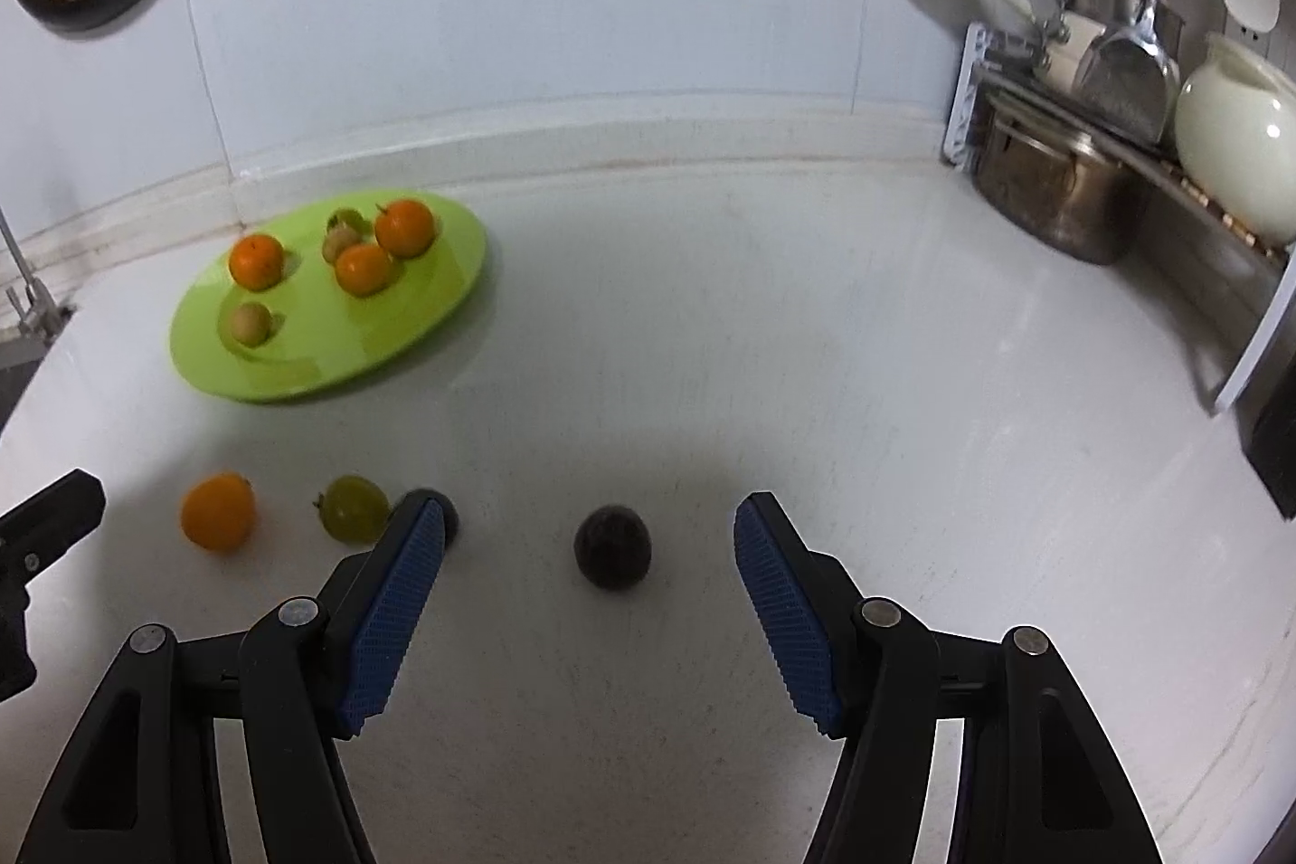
Operator: Determine whether the dark round fruit at x=613, y=545 is narrower than 40mm.
1. Yes 2. No
Robot: 1
Operator: How far are the steel pot at x=1052, y=182 and the yellow-green fruit at x=353, y=505 from each other?
1. 556mm 2. 790mm
Robot: 1
